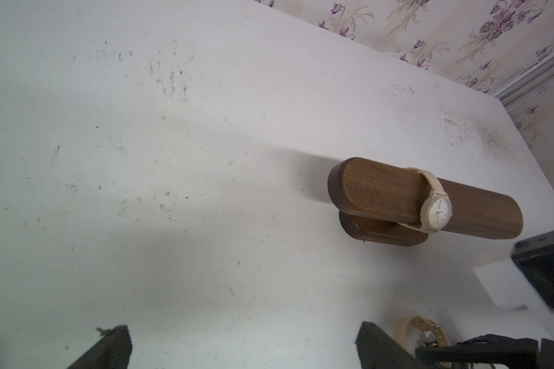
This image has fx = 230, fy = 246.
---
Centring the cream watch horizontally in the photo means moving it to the left.
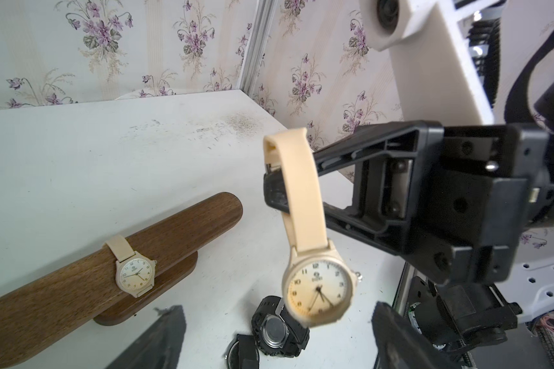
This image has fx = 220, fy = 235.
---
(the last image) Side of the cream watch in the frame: left.
